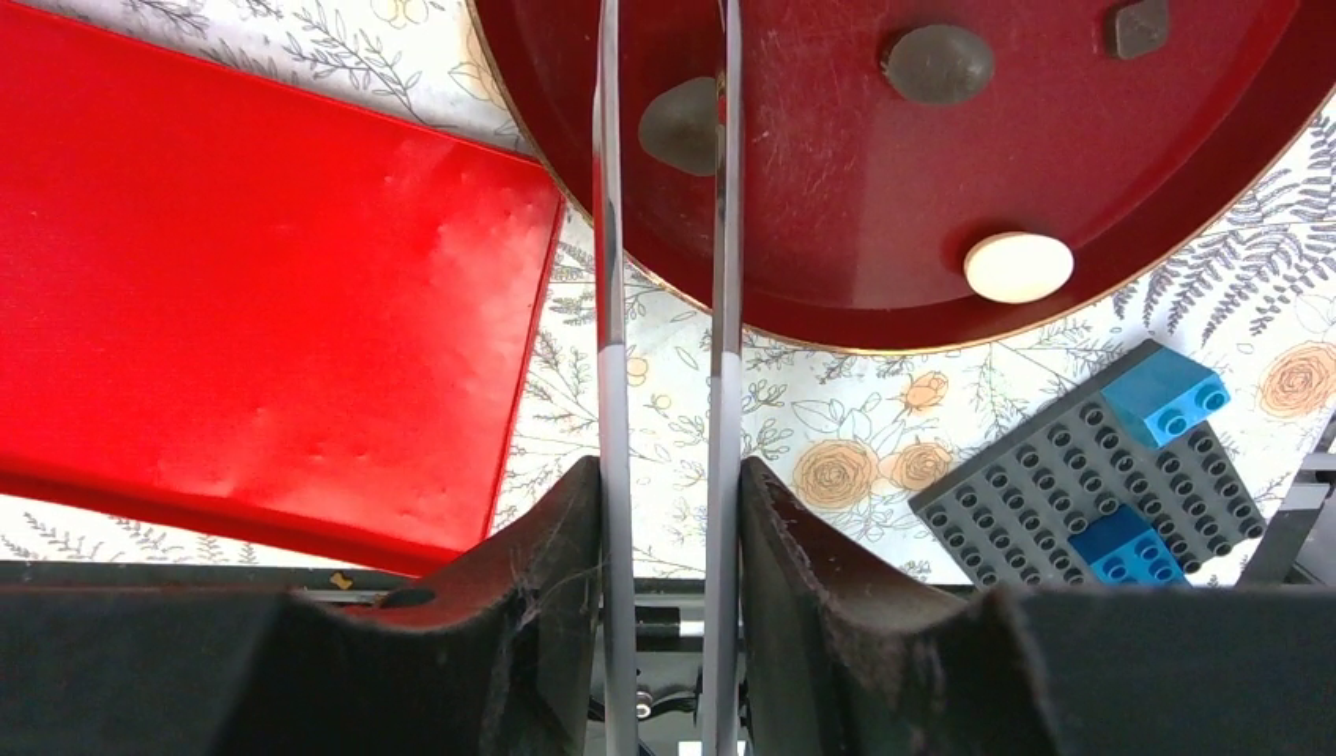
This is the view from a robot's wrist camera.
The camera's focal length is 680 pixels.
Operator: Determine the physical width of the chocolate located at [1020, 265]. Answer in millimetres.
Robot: 27
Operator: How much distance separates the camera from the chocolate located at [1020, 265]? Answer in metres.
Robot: 0.258
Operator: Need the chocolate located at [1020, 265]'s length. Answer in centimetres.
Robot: 4.2
